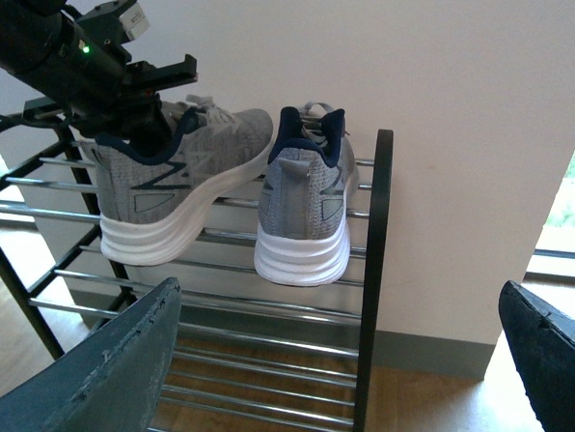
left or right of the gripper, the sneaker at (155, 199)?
Should be left.
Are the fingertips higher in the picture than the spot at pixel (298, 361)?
Yes.
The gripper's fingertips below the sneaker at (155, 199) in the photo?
Yes.
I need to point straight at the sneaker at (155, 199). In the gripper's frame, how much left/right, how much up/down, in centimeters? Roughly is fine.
Move 14 cm to the left and 9 cm down.
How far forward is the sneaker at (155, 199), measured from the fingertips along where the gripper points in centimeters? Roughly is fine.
I'd say 21 cm.
